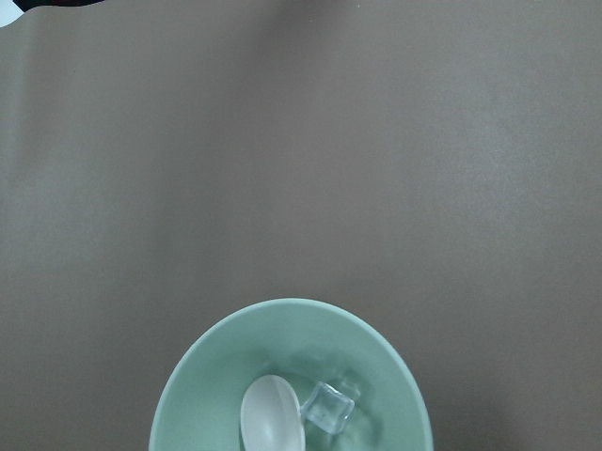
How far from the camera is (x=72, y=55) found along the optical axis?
44.3cm

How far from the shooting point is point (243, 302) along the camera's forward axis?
0.953 ft

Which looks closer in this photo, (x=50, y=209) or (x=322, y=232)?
(x=322, y=232)

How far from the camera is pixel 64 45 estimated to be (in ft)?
1.490

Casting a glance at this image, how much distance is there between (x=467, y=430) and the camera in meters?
0.232

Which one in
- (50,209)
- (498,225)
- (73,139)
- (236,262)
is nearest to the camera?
(498,225)

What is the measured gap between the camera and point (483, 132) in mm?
306

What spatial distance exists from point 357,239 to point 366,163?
6.0 centimetres

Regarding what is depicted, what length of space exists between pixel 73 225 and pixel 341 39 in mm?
270

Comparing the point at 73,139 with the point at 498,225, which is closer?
the point at 498,225

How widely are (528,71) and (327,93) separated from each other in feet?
0.488

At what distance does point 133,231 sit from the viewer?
33.4cm

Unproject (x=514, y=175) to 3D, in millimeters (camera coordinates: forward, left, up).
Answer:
(287, -140, 32)

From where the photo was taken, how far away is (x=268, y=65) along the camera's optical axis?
0.378m

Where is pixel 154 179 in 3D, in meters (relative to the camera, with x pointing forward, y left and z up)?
(0.351, 0.119, 0.036)

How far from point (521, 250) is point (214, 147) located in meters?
0.235

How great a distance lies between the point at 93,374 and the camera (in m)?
0.292

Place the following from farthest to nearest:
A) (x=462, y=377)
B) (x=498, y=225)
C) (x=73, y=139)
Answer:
(x=73, y=139)
(x=498, y=225)
(x=462, y=377)

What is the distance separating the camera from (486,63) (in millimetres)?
330

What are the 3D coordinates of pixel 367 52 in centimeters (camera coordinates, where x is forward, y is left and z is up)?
(35.9, -5.4, 14.2)

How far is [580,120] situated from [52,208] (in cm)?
40.7

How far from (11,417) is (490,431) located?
11.93 inches

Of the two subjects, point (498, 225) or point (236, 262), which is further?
point (236, 262)
